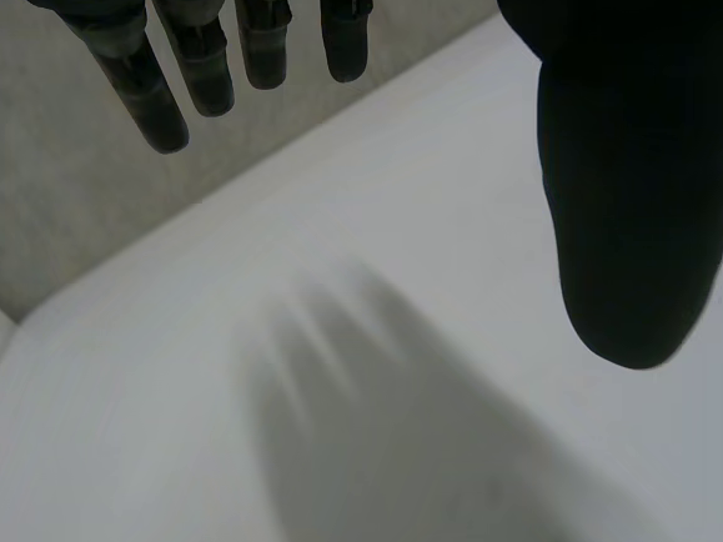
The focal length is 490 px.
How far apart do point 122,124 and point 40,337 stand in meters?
0.260

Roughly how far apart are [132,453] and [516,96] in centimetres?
44.1

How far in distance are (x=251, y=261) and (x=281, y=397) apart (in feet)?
0.633

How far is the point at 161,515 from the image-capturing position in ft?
0.840

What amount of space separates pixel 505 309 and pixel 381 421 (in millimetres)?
95

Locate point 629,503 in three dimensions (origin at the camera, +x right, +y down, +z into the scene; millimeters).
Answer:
(99, 86, 179)

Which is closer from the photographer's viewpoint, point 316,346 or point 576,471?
point 576,471

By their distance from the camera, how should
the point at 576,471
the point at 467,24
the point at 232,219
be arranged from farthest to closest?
1. the point at 467,24
2. the point at 232,219
3. the point at 576,471

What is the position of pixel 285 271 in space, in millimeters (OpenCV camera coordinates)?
(-65, 1, 420)

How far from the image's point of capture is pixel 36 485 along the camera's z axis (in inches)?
12.51

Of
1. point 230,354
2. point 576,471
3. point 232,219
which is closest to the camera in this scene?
point 576,471

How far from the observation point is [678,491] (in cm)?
17.6

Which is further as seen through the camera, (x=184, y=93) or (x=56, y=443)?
(x=184, y=93)

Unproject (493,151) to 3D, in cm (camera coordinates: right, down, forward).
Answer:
(11.4, -10.3, 42.0)

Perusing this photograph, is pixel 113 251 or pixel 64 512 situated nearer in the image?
pixel 64 512

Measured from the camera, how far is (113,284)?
55.2cm

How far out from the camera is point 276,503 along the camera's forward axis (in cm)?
24.1

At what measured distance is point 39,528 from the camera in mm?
288

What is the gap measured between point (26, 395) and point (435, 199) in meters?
0.387

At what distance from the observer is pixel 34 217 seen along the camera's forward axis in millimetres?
579

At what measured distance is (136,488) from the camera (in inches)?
10.95

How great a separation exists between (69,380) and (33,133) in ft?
1.023

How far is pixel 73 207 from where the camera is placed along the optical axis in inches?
23.26
